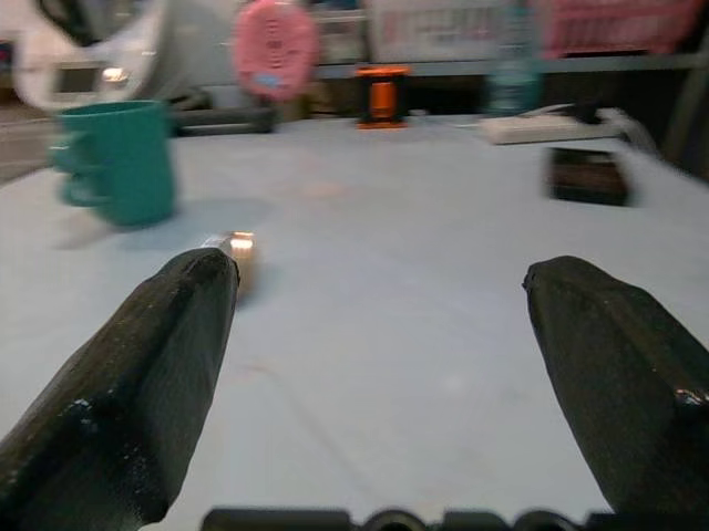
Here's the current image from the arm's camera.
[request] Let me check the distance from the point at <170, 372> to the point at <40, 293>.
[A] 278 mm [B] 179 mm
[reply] [A]
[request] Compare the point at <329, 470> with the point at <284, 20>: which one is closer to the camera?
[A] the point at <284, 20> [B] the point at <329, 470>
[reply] [B]
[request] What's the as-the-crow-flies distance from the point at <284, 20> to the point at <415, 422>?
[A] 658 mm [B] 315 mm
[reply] [A]
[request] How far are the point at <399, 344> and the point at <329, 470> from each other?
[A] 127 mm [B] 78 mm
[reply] [B]
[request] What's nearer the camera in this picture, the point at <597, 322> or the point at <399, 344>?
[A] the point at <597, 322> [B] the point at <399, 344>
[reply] [A]
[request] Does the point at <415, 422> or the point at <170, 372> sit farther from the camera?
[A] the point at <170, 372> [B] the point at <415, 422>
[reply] [B]
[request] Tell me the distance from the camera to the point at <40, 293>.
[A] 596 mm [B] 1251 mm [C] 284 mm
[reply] [C]
